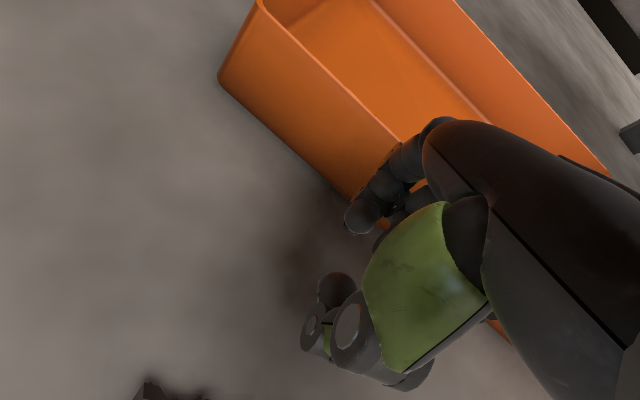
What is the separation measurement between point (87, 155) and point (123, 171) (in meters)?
0.02

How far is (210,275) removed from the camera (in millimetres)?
172

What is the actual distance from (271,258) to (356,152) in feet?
0.25

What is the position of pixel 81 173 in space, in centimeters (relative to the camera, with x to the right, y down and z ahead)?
(-10.2, -1.1, 15.9)

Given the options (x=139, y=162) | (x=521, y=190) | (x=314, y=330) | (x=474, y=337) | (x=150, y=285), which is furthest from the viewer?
(x=474, y=337)

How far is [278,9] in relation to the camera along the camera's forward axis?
0.23 meters

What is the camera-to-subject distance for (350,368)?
0.10 metres

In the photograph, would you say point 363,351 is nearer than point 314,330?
Yes

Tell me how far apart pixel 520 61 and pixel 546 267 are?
27.12 inches

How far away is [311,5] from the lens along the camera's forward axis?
0.991 feet

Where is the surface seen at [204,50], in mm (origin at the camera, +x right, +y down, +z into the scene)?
(-72, -93, 231)

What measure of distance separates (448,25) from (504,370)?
0.32 meters

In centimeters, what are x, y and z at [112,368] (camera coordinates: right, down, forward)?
(-7.6, 6.2, 13.6)

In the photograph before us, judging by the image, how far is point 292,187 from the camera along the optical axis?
22.3 cm

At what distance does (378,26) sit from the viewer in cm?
37.6

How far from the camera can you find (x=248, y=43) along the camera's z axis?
0.20 m

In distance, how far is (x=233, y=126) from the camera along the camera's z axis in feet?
0.71

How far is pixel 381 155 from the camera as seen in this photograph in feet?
0.69

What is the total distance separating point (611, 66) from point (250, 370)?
5.129 feet

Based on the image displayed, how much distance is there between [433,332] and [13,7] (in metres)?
0.23

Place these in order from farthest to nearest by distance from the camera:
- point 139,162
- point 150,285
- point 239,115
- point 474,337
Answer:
point 474,337
point 239,115
point 139,162
point 150,285

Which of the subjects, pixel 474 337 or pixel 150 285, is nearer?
pixel 150 285

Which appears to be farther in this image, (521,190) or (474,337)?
(474,337)
